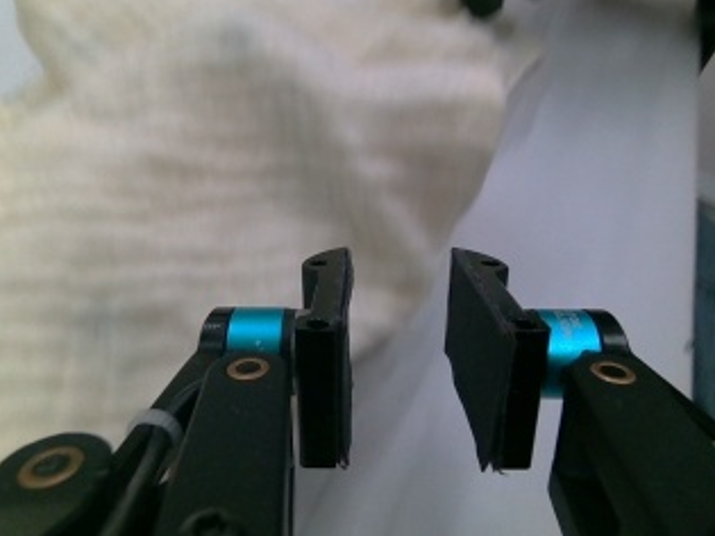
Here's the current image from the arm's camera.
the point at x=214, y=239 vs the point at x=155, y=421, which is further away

Probably the point at x=214, y=239.

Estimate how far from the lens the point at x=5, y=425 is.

Roughly 12.4 cm.

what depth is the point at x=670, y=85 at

Approximately 24.2 cm.

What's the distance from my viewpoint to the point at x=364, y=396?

Somewhere near 14.0 cm.

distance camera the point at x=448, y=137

Roughly 16.5 cm.

